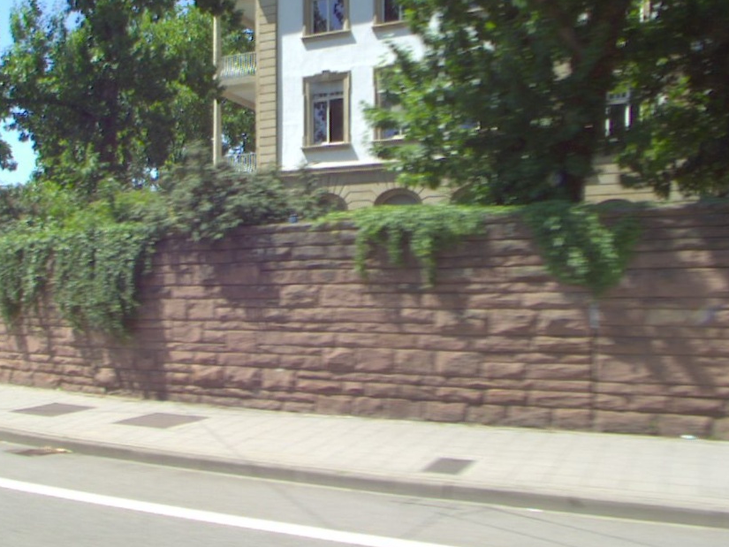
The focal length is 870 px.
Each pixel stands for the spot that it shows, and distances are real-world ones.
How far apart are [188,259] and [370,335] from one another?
2988 mm

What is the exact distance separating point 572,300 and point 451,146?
18.6 feet

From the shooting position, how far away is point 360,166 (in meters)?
34.6

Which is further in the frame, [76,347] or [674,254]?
[76,347]

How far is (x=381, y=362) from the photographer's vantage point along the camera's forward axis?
1088 cm

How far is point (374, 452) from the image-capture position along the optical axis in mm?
8903

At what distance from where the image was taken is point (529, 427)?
10231 mm

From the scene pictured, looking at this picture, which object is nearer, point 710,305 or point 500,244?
point 710,305

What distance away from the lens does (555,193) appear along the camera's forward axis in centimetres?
1204

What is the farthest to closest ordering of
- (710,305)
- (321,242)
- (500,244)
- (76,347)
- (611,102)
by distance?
(76,347)
(611,102)
(321,242)
(500,244)
(710,305)

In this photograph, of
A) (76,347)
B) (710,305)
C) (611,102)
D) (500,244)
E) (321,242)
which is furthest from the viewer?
(76,347)

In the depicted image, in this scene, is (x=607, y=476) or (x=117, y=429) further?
(x=117, y=429)

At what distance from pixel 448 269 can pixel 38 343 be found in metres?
7.41

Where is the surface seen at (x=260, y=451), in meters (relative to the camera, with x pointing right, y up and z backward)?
(-1.09, -1.78, -8.95)

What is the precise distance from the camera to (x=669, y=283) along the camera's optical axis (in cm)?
974

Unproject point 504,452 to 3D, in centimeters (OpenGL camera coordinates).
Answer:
(137, -172, -890)

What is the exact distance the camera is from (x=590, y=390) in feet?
33.0

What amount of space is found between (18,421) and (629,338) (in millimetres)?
7343

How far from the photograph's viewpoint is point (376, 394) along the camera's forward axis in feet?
35.7

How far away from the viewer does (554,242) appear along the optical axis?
10122 millimetres

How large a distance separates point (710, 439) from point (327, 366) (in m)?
4.35

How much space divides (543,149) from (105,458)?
7.24 m

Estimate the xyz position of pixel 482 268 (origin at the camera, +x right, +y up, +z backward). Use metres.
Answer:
(1.34, 0.05, -10.43)
